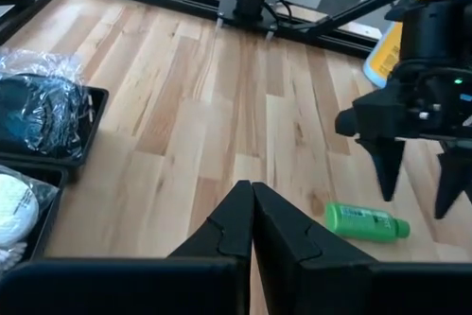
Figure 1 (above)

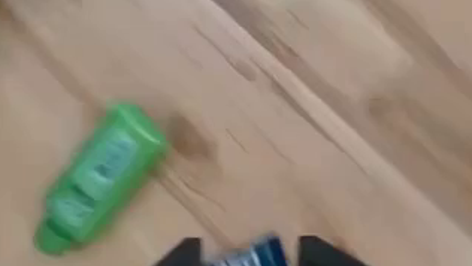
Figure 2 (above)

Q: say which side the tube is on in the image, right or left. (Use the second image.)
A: left
